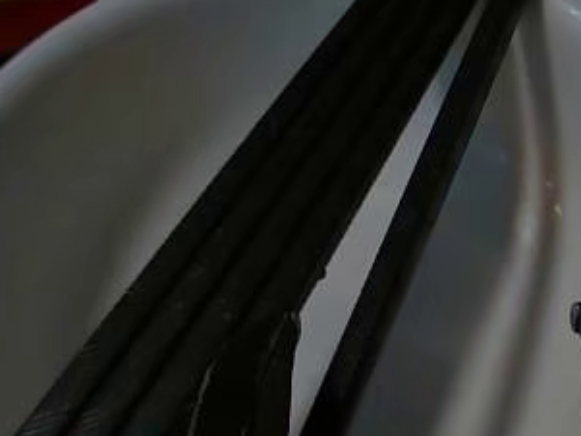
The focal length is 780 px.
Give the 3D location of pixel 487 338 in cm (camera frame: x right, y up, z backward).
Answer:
(4.2, -2.6, -16.3)

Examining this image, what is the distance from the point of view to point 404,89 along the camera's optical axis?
14.6 cm

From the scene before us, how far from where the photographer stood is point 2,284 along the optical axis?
14.8 cm

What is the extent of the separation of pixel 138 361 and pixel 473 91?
83 mm

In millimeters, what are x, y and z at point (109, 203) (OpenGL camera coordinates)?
(-37, 3, -167)

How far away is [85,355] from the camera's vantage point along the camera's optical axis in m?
0.111

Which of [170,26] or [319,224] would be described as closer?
[319,224]

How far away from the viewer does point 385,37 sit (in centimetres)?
15.2

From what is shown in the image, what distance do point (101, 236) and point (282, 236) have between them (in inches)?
2.19

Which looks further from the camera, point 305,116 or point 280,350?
point 305,116

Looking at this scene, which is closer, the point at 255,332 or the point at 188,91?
the point at 255,332

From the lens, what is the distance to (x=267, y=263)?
120 millimetres

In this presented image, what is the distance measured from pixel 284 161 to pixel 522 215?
0.073 metres

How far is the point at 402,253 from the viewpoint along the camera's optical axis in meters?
0.131

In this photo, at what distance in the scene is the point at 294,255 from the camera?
0.124m

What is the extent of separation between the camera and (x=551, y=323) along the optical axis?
16.3 centimetres

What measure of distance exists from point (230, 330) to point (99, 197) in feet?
0.208

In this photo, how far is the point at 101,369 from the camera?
10.9cm

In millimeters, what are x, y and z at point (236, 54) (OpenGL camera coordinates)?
(-12, 36, -176)

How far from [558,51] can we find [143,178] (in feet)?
0.316
